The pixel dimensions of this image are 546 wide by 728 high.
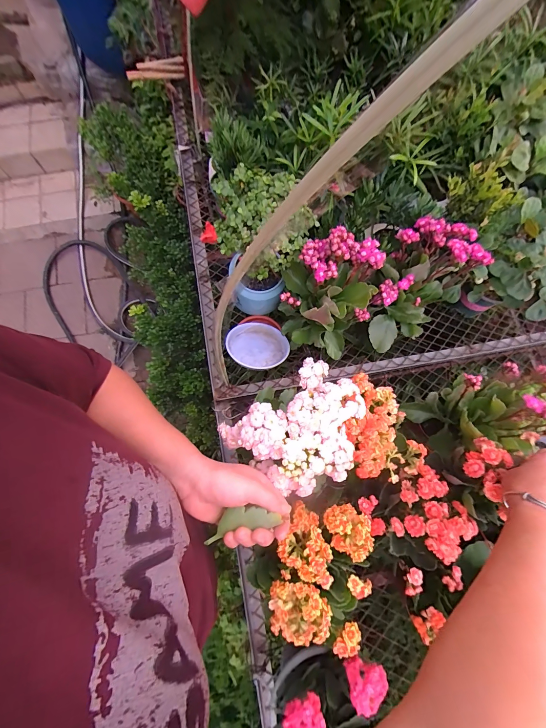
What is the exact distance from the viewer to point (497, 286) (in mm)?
593

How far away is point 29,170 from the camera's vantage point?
1.711 m

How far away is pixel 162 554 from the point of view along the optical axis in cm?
25.5

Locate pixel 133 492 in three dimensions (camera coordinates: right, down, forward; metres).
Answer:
(-0.120, 0.111, 0.253)

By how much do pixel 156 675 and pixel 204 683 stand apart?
0.053m

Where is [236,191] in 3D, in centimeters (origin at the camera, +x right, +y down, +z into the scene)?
(-5.9, -28.3, 48.0)

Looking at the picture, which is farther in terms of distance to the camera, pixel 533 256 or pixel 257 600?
pixel 257 600

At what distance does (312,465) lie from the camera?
1.205 ft

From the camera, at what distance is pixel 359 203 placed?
528mm

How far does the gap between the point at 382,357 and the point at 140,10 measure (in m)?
1.405

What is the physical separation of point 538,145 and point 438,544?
705 mm

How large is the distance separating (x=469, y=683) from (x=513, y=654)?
0.039m

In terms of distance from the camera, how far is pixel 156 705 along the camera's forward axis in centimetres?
19.3

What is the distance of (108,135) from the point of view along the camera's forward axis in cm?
129.6

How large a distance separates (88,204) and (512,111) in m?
1.783

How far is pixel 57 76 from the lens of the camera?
170.9 cm

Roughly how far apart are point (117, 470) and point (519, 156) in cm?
79.9

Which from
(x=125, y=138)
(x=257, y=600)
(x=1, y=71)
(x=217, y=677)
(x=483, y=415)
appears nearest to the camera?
(x=483, y=415)

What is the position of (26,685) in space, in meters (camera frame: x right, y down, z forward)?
(-0.130, 0.169, 0.154)

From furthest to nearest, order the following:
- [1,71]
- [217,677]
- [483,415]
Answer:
[1,71], [217,677], [483,415]

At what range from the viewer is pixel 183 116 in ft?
2.675

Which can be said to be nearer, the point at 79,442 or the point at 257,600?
the point at 79,442

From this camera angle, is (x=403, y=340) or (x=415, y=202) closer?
(x=415, y=202)
